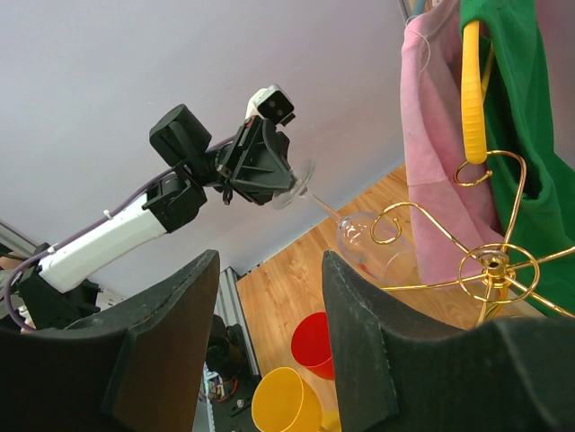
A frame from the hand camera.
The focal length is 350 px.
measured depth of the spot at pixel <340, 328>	10.3 centimetres.
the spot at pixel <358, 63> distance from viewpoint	82.1 centimetres.
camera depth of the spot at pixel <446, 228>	37.8 centimetres.
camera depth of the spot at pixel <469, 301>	59.1 centimetres.
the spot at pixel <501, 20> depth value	30.7 centimetres.
